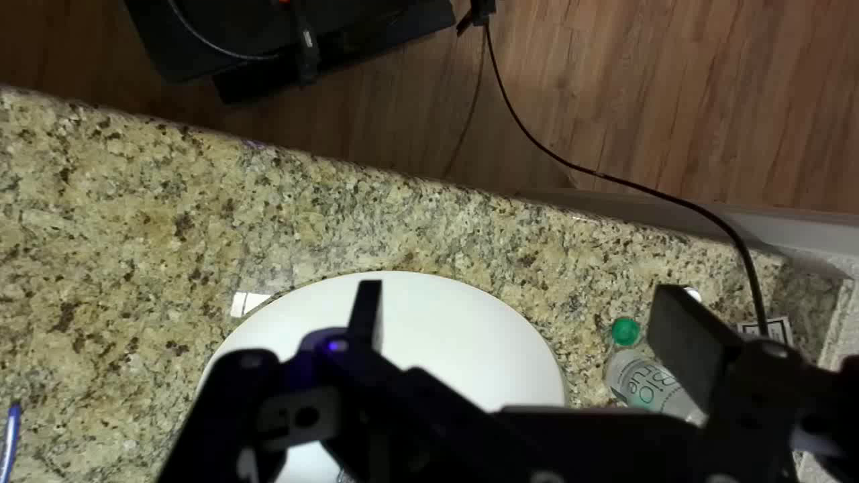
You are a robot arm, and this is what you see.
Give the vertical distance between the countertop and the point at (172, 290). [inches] roughly 0.0 inches
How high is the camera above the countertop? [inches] roughly 19.6 inches
